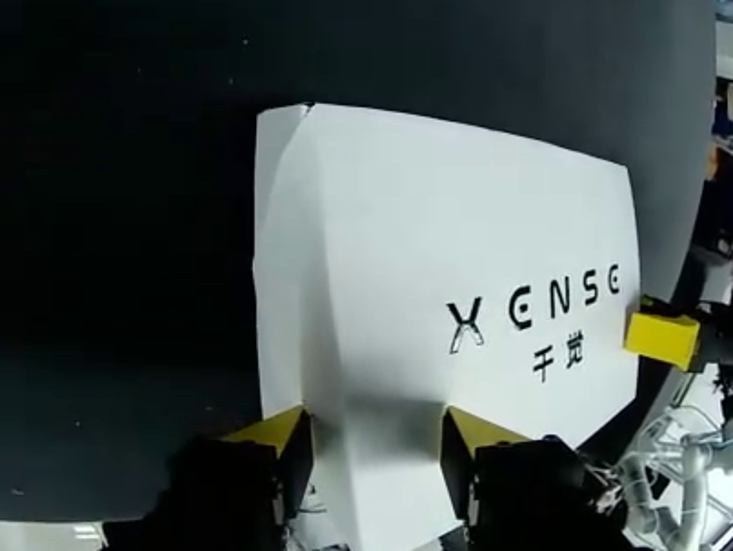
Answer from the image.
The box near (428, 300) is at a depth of 11cm.
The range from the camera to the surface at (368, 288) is 10cm.
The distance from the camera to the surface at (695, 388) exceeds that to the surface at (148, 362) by 256cm.
